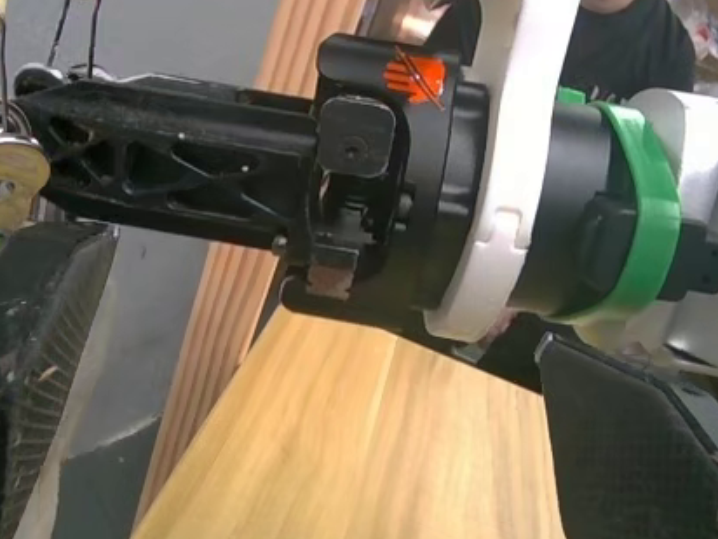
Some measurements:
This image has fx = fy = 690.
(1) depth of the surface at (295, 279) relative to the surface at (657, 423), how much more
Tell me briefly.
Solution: Around 0.047 metres deeper.
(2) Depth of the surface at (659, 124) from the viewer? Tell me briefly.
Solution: About 0.142 metres from the camera.
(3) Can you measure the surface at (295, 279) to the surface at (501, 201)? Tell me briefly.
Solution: Straight line: 0.039 metres.
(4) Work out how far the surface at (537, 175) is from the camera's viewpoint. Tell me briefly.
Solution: Approximately 0.118 metres.
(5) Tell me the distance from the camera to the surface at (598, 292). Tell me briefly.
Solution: I'd say 0.126 metres.
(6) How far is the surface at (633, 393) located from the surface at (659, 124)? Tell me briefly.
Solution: ~0.075 metres
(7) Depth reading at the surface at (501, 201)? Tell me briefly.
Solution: About 0.118 metres from the camera.
